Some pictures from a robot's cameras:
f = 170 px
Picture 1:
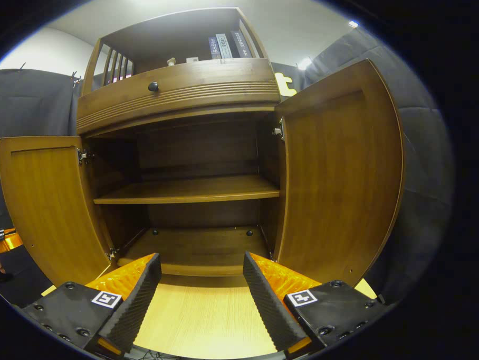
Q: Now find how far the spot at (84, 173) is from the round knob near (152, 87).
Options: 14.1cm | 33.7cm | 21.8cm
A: 33.7cm
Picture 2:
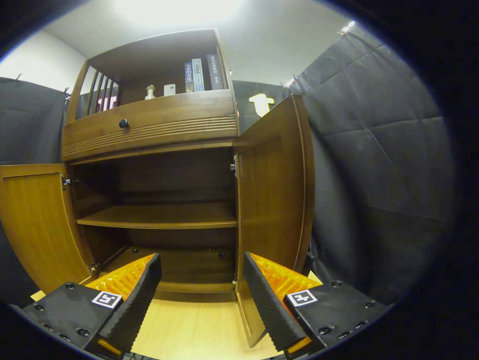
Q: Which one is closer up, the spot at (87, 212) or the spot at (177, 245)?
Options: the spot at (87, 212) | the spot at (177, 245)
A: the spot at (87, 212)
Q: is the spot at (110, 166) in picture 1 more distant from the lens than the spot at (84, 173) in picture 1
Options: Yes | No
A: Yes
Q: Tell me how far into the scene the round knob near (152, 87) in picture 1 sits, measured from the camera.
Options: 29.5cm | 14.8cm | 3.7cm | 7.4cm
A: 29.5cm
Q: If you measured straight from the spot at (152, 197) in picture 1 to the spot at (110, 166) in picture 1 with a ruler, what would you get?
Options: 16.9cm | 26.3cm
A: 26.3cm
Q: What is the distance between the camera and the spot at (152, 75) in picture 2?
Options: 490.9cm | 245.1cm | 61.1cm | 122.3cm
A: 61.1cm
